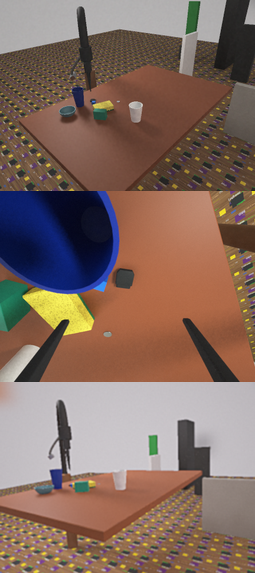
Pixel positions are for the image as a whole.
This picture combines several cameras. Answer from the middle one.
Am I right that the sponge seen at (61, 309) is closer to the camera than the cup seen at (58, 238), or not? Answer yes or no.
no
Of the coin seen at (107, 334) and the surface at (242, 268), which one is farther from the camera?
The surface at (242, 268) is deeper.
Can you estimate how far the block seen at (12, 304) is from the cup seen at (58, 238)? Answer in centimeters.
~15.3 centimeters
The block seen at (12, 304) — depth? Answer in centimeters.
Around 17.0 centimeters.
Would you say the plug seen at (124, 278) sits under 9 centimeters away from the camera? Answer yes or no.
no
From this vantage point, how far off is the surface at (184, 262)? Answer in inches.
It's about 6.8 inches away.
